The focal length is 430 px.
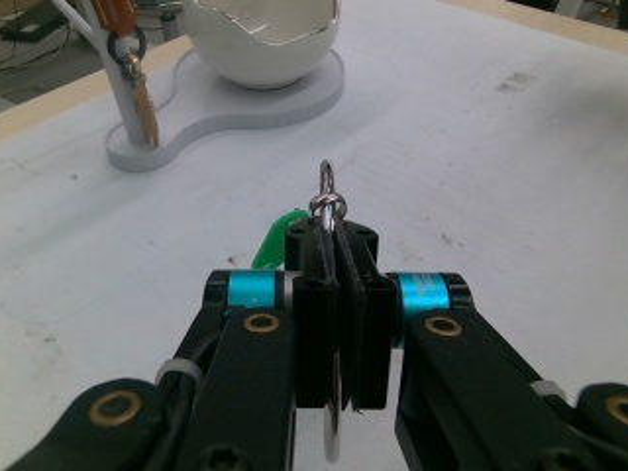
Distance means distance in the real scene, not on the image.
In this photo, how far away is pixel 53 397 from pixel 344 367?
0.197 m

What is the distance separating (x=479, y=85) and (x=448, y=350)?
0.431 m

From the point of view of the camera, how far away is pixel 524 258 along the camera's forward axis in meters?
0.289

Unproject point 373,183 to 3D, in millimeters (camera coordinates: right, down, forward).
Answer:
(45, -40, 332)

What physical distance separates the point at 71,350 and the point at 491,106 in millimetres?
398

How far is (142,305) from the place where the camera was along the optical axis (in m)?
0.251

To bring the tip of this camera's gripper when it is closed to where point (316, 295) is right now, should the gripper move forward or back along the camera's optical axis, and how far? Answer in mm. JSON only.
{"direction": "back", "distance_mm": 32}

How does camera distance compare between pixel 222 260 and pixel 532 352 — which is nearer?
pixel 532 352

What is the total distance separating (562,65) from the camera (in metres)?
0.469

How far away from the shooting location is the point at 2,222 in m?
0.289

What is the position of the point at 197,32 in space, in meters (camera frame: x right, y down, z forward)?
(-0.096, -0.167, 0.343)

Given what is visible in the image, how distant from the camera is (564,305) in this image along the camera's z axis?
267mm

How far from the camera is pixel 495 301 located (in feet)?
0.870

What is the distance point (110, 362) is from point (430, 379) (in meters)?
0.212

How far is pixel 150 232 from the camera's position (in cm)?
29.0

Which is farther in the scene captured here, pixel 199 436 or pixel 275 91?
pixel 275 91

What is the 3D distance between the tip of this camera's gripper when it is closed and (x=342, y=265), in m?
0.020

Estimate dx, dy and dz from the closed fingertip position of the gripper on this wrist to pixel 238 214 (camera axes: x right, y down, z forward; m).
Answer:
(-0.057, -0.022, 0.190)

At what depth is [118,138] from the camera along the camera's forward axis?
336 mm

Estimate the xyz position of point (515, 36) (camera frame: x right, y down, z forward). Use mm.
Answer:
(235, -234, 514)

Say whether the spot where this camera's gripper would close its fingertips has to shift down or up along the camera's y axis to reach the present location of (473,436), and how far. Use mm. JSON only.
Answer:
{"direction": "down", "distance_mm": 17}

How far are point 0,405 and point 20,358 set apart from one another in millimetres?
26

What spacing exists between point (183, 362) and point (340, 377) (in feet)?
0.114

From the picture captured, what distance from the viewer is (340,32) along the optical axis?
50.7 centimetres

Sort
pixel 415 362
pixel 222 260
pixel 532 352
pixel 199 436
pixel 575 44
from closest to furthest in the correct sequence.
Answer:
pixel 199 436 < pixel 415 362 < pixel 532 352 < pixel 222 260 < pixel 575 44

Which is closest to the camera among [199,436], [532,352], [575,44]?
[199,436]

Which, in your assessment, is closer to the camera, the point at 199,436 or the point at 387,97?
the point at 199,436
